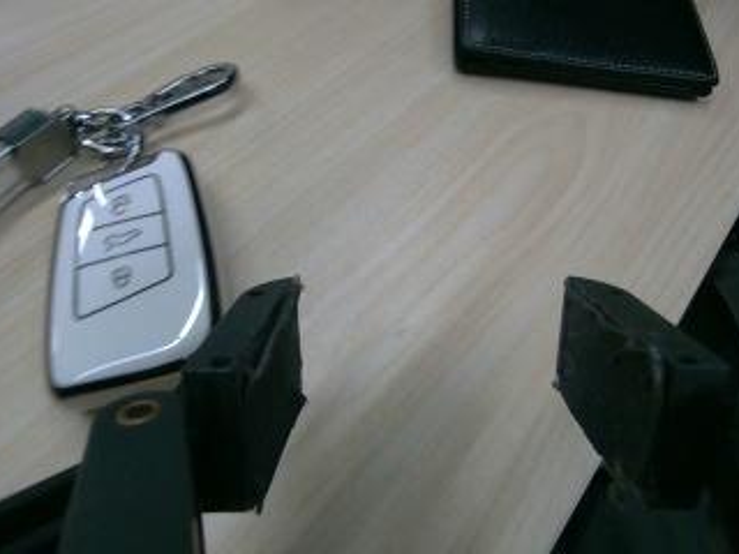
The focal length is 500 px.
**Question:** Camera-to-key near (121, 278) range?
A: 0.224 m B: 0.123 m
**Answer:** B

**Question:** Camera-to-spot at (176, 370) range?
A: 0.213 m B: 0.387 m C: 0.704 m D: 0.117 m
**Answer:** D

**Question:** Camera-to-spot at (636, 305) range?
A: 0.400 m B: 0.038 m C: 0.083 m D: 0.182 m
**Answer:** C

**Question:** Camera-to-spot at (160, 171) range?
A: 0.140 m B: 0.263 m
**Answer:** A

